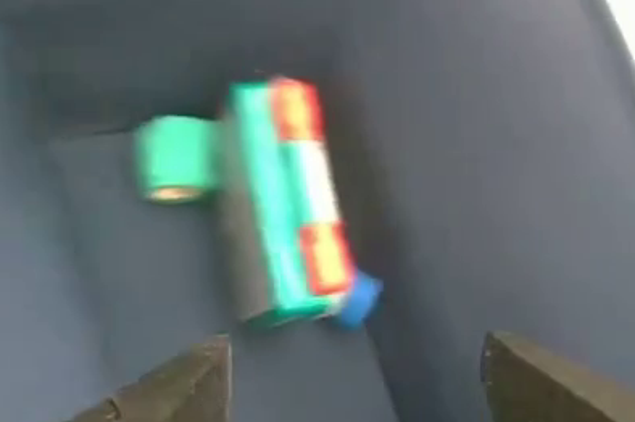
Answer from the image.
The teal roll is on the left or the right of the end effector?
left
Which way should the end effector shift to line up with the teal-and-red box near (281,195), left or right?
left
How far does the TCP still need to travel forward to reach the level of the teal roll (inches)? Roughly is fine.
11 inches
find the forward offset of the teal-and-red box from the fingertips along the gripper's pointing direction
(Unit: inches) Roughly is fine.
8 inches
